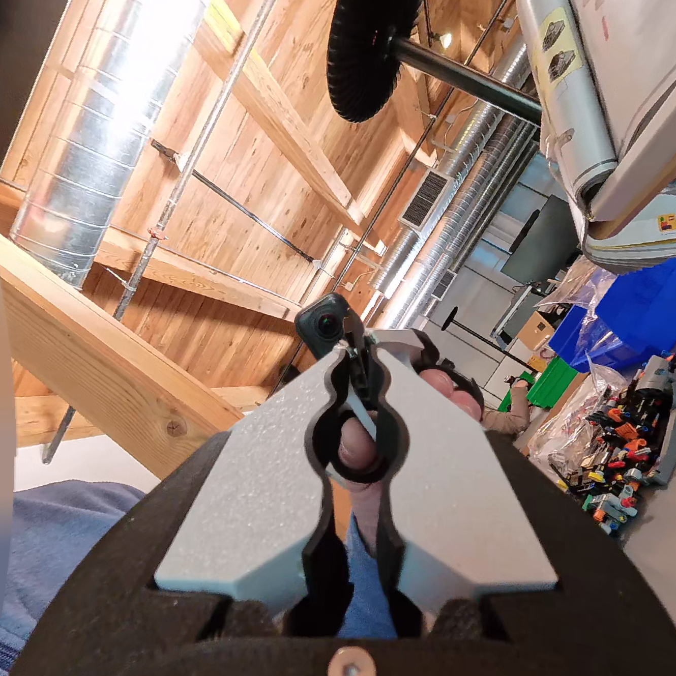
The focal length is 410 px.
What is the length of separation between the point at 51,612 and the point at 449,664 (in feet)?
0.184

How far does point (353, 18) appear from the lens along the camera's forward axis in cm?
109.5

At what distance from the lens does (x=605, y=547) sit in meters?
0.063

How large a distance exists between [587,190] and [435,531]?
34.2 cm

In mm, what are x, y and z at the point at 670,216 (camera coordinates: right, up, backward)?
(343, 119, -423)

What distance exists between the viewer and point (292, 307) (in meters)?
4.474

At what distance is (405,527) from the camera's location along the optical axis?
68 mm

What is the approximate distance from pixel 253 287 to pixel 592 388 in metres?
3.827

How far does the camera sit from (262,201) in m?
3.764

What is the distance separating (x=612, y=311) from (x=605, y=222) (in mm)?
192

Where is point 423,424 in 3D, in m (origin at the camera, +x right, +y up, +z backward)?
(0.020, -0.021, -0.093)

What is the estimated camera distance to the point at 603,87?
11.66 inches

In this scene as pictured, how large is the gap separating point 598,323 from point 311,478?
0.729m

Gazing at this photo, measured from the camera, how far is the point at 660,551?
270 millimetres

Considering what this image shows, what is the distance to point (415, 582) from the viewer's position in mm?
65

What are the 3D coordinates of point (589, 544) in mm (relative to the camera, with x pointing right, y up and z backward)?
(43, -35, -63)

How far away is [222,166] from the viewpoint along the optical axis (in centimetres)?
321.0
